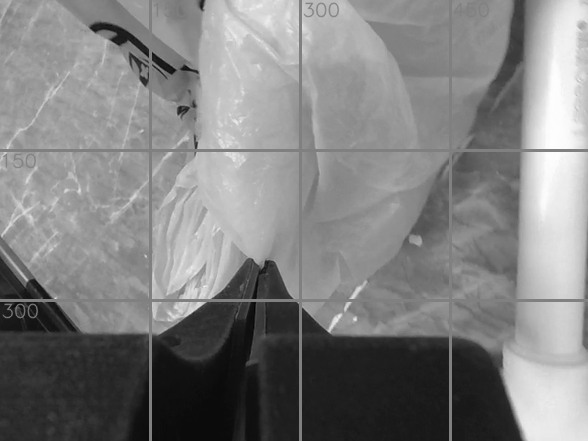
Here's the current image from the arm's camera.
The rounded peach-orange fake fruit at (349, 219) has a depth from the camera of 167 mm.
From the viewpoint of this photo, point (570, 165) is 167 mm away.
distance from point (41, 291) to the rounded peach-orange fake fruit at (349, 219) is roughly 363 mm
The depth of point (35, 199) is 375 mm.
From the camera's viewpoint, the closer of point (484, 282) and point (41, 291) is point (484, 282).
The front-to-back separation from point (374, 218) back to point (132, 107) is 126 mm.
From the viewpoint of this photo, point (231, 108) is 119 mm away.
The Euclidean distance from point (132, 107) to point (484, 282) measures 272 mm.
